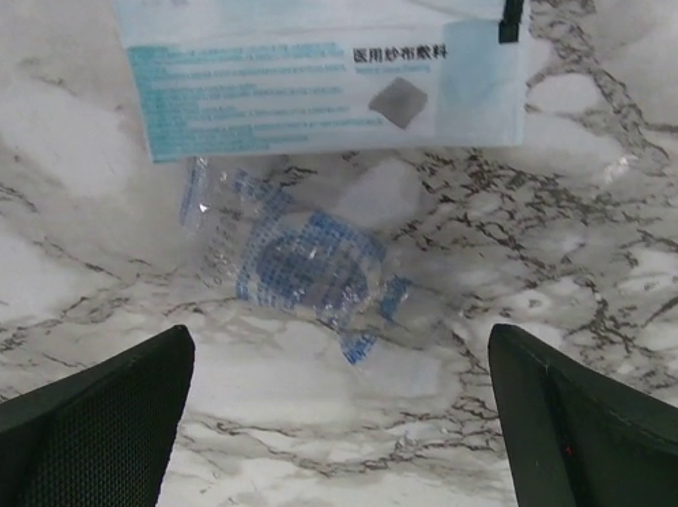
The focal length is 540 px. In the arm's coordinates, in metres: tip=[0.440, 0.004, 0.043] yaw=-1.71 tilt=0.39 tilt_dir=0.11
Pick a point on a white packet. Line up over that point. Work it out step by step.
White packet: at (270, 45)
Where the gripper would land: (346, 316)
Offset right in the image ≈ -0.018 m
Offset up in the image ≈ 0.074 m
Image right, in the arm's axes = (cos(yaw), sin(yaw)) = (cos(-1.71), sin(-1.71)) = (-0.139, -0.990)
Image up, in the arm's axes = (-sin(yaw), cos(yaw)) = (0.990, -0.139)
Move = offset right · image right + offset up · image up = -0.018 · (-0.139, -0.990) + 0.074 · (0.990, -0.139) = (0.076, 0.008) m
Goal = tip + move = (0.440, 0.004) + (0.076, 0.008) = (0.516, 0.012) m
Length of the move = √(0.076² + 0.008²) = 0.076 m
Lined up already (within 0.02 m)? 0.076 ≥ 0.02, so no
